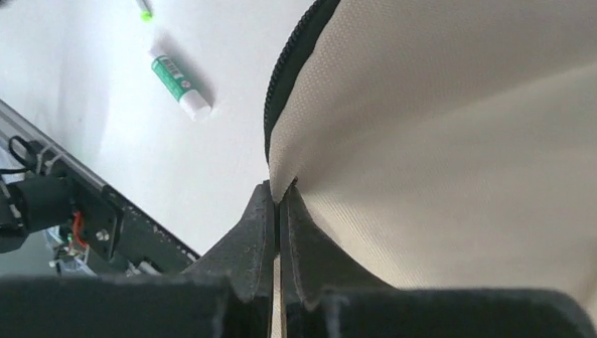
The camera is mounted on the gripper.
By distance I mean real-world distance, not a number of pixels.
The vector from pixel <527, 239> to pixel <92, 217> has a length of 17.8 inches.
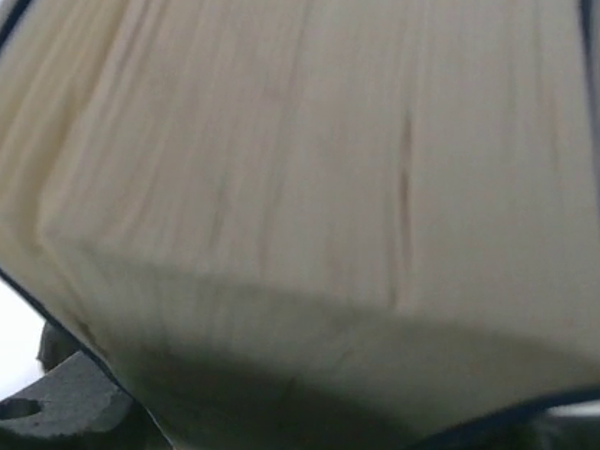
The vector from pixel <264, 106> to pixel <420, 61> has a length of 0.6 inches.
